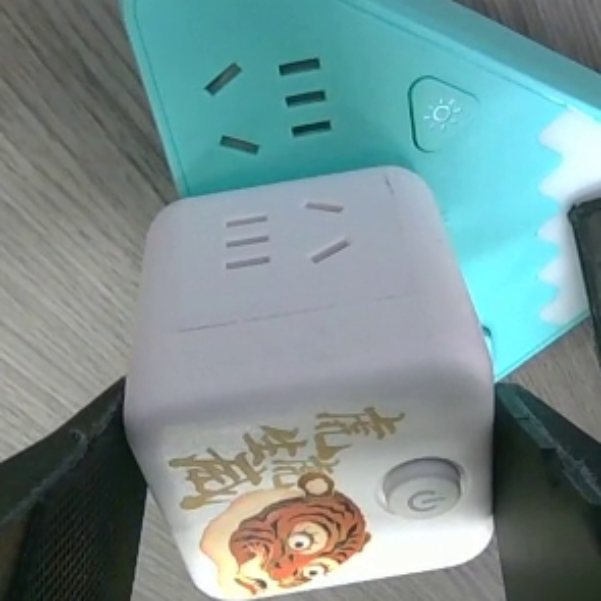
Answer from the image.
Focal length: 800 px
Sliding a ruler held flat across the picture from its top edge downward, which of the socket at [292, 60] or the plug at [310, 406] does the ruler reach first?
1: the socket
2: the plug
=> 1
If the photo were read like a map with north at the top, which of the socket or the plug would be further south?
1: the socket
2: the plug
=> 2
